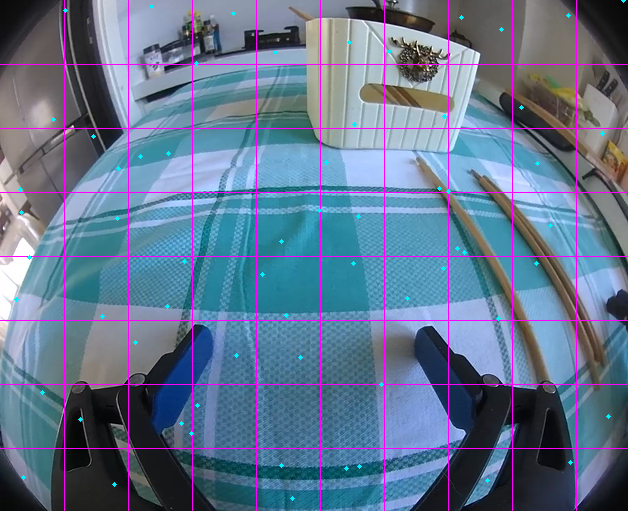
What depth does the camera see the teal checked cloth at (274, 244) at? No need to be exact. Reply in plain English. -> It's about 14 centimetres away.
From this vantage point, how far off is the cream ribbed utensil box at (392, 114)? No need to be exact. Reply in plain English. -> Around 18 centimetres.
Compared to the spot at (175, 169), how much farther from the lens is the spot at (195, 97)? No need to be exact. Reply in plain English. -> The spot at (195, 97) sits 17 centimetres further back.
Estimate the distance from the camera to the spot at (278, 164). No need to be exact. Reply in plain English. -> Estimated at 19 centimetres.
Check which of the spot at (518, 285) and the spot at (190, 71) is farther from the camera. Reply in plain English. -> The spot at (190, 71) is farther.
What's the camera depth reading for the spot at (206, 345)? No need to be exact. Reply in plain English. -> It's 10 centimetres away.
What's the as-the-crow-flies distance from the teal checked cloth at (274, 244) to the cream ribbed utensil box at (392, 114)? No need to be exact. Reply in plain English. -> Looks like 16 centimetres.
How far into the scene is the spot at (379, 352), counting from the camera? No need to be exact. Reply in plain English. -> Depth: 11 centimetres.
